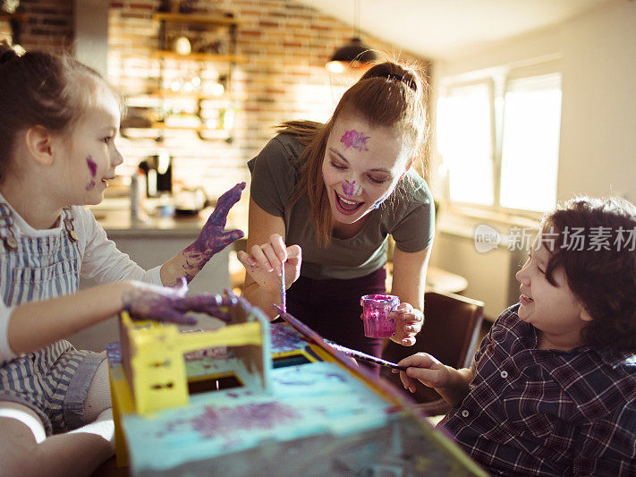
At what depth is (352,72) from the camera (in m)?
5.29

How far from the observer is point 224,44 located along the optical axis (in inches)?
224

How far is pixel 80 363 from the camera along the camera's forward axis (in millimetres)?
1245

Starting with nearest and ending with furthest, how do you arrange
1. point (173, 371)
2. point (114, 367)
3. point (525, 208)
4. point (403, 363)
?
point (173, 371) < point (114, 367) < point (403, 363) < point (525, 208)

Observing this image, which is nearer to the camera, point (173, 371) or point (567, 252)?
point (173, 371)

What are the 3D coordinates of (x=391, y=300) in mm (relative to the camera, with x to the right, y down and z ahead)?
(191, 161, 1485)

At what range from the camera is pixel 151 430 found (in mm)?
718

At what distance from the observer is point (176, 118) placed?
5731mm

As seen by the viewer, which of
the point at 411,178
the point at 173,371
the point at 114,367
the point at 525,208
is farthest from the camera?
the point at 525,208

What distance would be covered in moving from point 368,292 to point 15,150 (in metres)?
1.18

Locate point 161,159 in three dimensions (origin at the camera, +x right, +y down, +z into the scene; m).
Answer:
(-1.18, -0.59, 4.27)

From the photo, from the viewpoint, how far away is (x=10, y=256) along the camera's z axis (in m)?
1.10

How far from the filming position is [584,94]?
3.93 meters

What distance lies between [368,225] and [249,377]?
0.92 meters

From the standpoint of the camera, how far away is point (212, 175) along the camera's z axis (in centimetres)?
599

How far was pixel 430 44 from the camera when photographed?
5604 millimetres

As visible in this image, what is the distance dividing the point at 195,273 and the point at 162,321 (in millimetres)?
497

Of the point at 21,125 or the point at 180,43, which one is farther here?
the point at 180,43

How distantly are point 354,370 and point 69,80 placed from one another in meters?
0.81

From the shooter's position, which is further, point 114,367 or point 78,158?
point 78,158

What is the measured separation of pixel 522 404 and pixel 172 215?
2671 millimetres

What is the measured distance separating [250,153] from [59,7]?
2308mm

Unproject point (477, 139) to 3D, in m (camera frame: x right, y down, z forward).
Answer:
(1.55, -0.97, 5.56)
